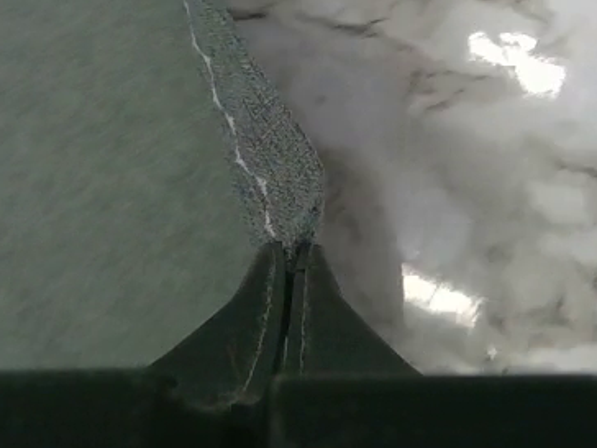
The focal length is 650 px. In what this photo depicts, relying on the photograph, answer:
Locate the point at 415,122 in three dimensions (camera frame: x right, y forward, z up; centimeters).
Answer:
(4.5, 24.2, 3.9)

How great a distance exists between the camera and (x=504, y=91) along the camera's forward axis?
23.2cm

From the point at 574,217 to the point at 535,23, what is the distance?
74 mm

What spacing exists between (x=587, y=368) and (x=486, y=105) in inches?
4.53

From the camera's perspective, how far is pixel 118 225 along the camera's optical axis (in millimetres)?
280

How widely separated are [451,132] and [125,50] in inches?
5.23

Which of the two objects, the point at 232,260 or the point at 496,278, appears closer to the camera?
the point at 496,278

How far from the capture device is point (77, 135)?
27.1cm

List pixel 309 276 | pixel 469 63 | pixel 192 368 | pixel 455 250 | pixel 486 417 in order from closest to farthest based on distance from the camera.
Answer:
1. pixel 486 417
2. pixel 192 368
3. pixel 309 276
4. pixel 469 63
5. pixel 455 250

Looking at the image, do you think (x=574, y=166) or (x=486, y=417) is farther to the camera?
(x=574, y=166)

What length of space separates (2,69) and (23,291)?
100 mm

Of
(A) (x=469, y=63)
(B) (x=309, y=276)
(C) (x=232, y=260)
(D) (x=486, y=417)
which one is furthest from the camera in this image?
(C) (x=232, y=260)

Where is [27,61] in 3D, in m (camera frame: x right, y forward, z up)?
(-0.112, 0.264, 0.067)

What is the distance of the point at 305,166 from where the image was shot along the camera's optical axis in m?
0.174

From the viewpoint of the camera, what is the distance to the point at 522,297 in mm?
255

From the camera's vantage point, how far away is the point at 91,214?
281 mm

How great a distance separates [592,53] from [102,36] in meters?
0.187

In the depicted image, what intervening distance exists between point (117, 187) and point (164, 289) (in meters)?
0.049

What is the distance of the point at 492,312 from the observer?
0.260 metres

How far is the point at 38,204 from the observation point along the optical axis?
0.285 m

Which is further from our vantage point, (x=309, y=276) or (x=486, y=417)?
(x=309, y=276)

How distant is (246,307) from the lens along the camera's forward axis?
0.105 m

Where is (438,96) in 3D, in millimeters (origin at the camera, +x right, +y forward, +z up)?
(53, 237, 48)
